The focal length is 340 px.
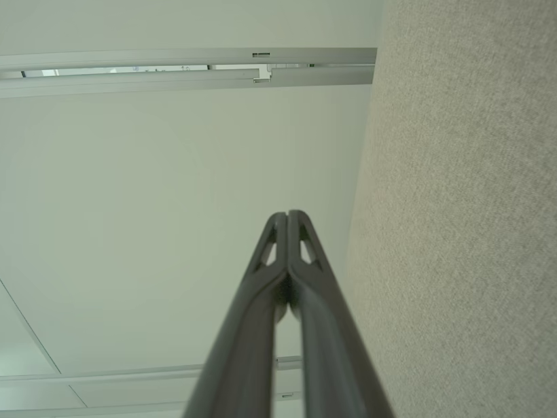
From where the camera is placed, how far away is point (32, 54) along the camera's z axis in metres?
0.517

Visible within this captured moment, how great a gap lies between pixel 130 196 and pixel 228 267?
26.1cm

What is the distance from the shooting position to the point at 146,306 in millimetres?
793

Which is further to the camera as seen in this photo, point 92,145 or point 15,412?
point 15,412

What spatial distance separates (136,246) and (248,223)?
0.245m

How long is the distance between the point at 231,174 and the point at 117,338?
530mm

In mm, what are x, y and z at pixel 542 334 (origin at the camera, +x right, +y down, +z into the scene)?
(120, 57, 151)

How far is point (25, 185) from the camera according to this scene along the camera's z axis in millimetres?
620

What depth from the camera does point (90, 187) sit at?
637mm

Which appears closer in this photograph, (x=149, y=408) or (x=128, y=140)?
(x=128, y=140)

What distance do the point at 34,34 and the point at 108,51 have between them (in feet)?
0.385

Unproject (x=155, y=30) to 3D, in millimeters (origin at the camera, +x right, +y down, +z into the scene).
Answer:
(-201, -292, 525)

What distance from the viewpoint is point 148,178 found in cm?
63.9

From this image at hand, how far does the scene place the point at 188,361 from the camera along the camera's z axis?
899mm

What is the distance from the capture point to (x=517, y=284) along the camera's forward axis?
16.6 centimetres

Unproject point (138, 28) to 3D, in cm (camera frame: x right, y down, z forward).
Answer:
(-22.7, -29.3, 52.0)

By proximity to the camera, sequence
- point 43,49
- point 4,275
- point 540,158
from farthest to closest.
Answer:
point 4,275 → point 43,49 → point 540,158

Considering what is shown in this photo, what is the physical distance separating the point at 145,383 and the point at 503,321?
98.2 centimetres

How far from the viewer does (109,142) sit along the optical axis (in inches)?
23.56

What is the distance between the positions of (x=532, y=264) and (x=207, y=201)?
584 millimetres

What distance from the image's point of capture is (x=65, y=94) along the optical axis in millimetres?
549

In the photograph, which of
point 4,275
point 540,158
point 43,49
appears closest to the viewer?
point 540,158

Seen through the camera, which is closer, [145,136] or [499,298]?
[499,298]
